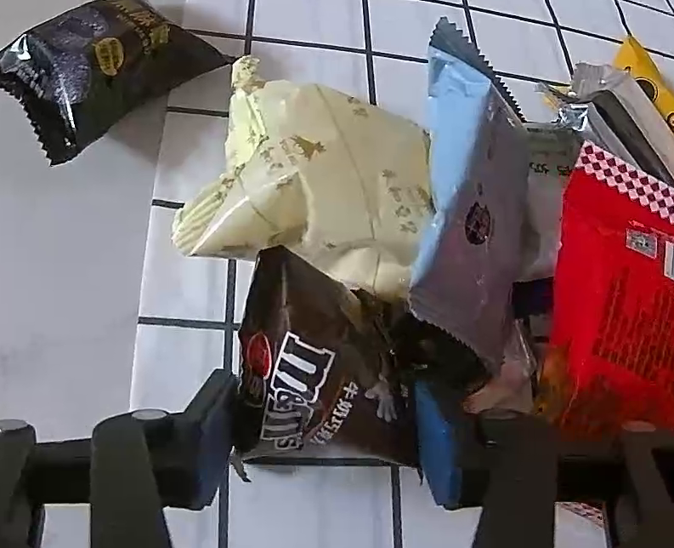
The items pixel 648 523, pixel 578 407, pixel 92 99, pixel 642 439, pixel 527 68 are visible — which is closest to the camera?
pixel 648 523

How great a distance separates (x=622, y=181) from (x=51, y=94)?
0.18 metres

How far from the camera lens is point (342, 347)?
134 mm

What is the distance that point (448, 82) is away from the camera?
168mm

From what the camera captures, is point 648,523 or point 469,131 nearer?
point 648,523

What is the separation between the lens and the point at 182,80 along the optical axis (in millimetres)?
207

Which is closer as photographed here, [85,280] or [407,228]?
[407,228]

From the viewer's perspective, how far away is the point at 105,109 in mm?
183

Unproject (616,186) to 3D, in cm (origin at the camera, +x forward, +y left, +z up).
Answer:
(17.8, -8.5, 2.5)

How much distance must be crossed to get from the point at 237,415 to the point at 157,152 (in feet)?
0.35

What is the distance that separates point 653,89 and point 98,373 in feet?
0.74

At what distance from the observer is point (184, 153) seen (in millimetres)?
206

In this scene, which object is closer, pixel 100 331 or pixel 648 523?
pixel 648 523

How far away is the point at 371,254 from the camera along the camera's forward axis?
15.6 cm

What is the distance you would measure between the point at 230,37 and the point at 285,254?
13.4 cm

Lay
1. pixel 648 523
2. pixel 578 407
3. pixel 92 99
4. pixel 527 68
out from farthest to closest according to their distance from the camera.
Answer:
pixel 527 68 > pixel 92 99 > pixel 578 407 > pixel 648 523

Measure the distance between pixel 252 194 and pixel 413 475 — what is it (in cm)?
9.1

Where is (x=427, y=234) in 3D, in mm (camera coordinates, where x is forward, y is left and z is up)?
(151, -22, 9)

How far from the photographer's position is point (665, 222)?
0.570 feet

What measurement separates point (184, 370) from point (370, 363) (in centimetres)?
6.4

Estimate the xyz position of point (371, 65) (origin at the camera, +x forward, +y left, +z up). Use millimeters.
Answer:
(240, -14, 81)

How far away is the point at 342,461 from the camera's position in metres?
0.17

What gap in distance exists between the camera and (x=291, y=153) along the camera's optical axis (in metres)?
0.16
